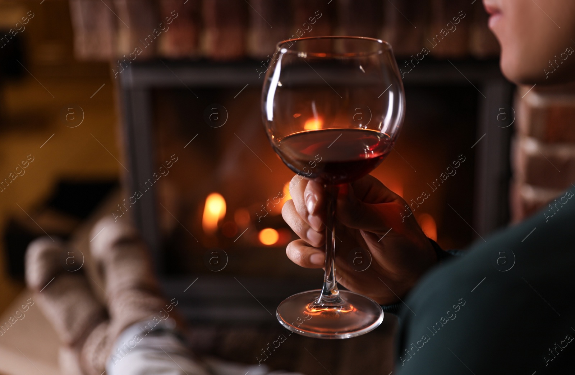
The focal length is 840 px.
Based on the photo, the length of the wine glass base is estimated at 3.0 inches.
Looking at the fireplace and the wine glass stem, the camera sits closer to the wine glass stem.
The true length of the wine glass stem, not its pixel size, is 3.3 inches.
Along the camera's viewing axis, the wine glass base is 23.4 inches out.
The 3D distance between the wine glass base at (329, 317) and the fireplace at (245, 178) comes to 37.7 inches.
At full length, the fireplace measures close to 27.9 inches.
